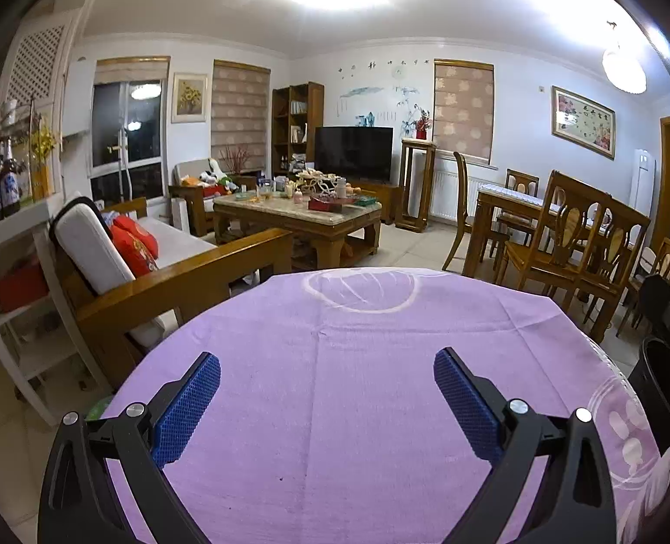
1. How far is the spot at (204,223) beyond the spot at (380,444) as seen from the camera? Roughly is fine.
247 cm
2. farther from camera: the spot at (302,463) than the spot at (377,410)?
No
3. Tell me how far into the scene the spot at (303,275) sits, measured from the camera. Roughly is fine.
42 cm
4. does the spot at (311,115) exceed 580 cm in distance from the camera
No
5. Determine the distance from the spot at (302,463) to the spot at (458,295). Roughly is fine.
31 cm
